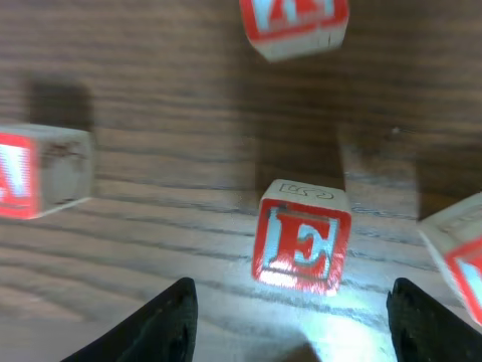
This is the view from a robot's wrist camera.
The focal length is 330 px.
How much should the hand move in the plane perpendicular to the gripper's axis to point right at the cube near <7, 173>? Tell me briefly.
Move 9.8 cm left and 2.5 cm up.
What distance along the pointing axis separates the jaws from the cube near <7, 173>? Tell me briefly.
Around 3.1 cm forward.
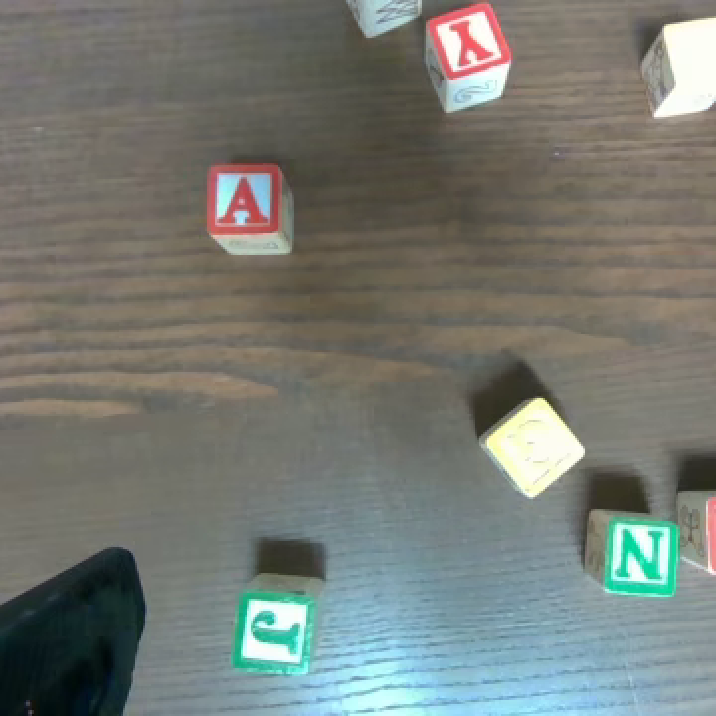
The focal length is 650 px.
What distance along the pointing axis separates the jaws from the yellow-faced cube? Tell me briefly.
Around 14.8 cm forward.
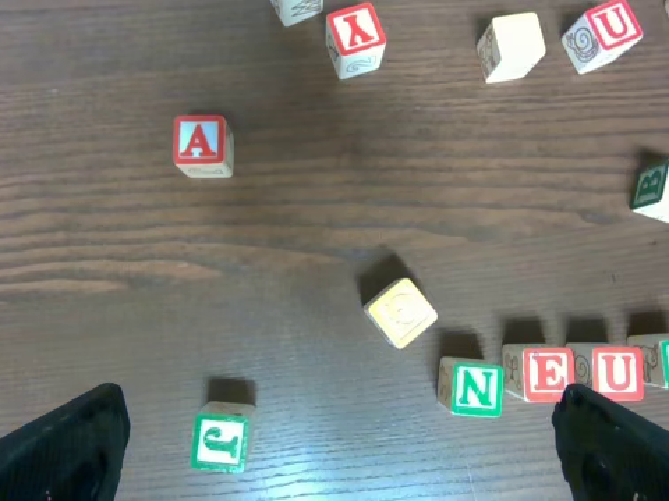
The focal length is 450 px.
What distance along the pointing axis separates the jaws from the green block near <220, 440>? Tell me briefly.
Around 10.6 cm forward.
